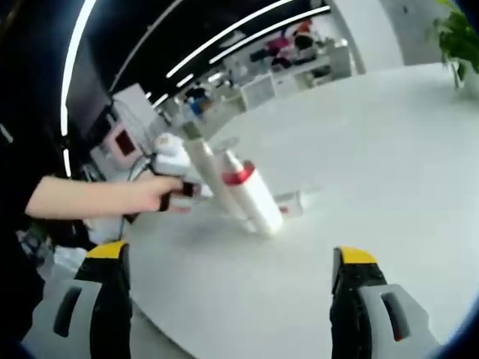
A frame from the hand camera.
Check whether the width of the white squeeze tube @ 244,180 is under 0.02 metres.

No.

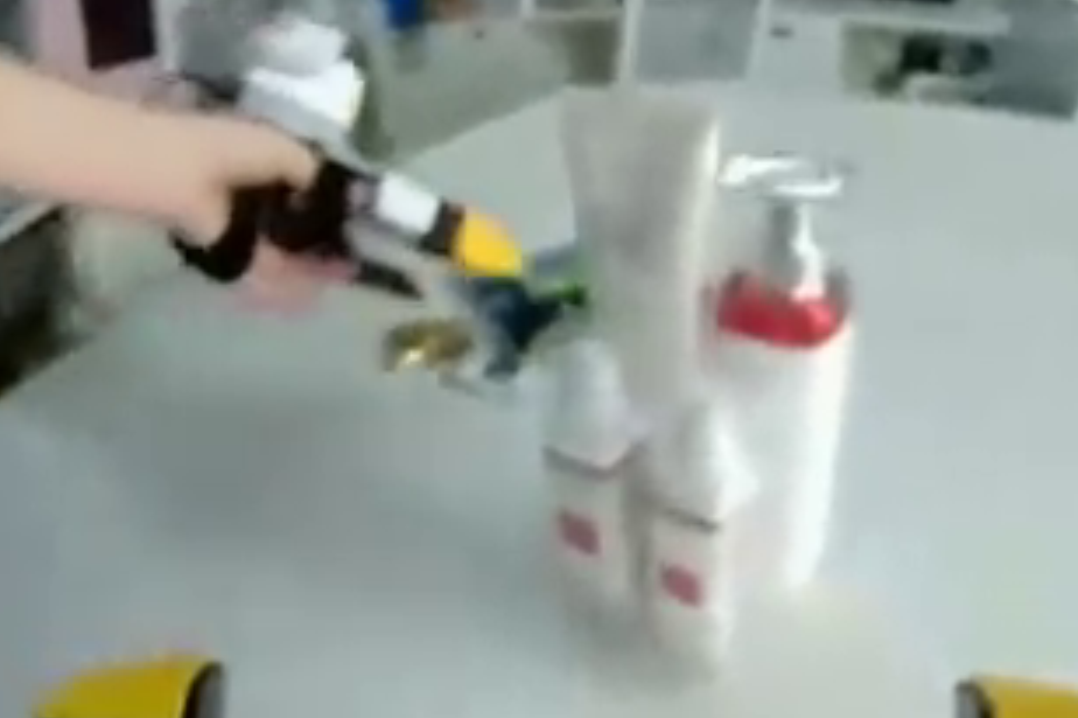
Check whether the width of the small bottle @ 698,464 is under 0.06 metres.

Yes.

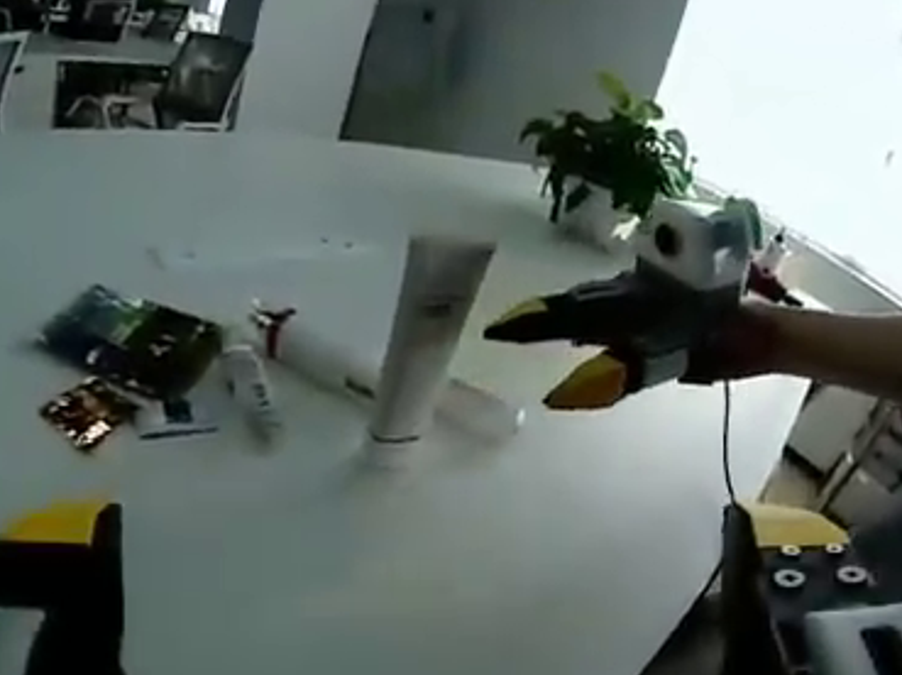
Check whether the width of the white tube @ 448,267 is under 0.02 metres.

No.

